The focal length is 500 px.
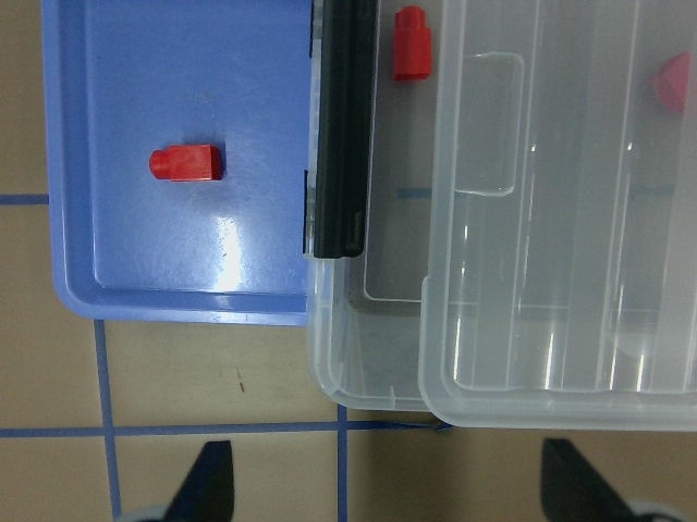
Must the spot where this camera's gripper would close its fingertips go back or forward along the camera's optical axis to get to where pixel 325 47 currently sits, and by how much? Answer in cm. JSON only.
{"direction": "forward", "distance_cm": 13.9}

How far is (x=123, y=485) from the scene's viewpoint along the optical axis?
525mm

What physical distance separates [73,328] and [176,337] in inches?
3.98

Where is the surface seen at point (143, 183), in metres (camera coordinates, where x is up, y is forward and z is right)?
(0.073, 0.475, -0.198)

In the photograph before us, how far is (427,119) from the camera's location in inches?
18.63

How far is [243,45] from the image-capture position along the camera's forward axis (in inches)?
18.03

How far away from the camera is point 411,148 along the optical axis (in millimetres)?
477

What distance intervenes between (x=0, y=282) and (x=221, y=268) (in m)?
0.214

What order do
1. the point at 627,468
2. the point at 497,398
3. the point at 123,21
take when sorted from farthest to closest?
the point at 627,468 → the point at 123,21 → the point at 497,398

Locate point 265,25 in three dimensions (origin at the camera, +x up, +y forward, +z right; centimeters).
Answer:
(21.3, 45.6, -8.0)

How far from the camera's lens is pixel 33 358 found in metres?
0.499

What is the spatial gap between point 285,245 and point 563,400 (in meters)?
0.278

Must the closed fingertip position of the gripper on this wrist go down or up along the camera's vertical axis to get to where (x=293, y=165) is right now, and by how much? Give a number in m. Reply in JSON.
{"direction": "up", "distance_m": 0.148}

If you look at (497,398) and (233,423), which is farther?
(233,423)

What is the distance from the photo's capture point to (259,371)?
509 millimetres

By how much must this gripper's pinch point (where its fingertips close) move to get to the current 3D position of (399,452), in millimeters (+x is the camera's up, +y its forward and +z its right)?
(-144, 368, 36)

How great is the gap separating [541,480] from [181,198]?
416mm

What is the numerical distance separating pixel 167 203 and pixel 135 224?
0.037 metres

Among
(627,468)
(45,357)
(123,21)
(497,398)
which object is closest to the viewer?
(497,398)

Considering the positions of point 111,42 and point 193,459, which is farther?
point 193,459

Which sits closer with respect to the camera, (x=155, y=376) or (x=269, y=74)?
(x=269, y=74)

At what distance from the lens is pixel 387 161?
1.569 feet

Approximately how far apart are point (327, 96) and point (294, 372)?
30.0cm

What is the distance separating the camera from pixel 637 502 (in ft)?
1.757

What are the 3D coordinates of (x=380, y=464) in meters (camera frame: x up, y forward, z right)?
(-0.216, 0.530, 0.029)

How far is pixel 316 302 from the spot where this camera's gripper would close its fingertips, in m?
0.175

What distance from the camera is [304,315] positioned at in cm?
47.4
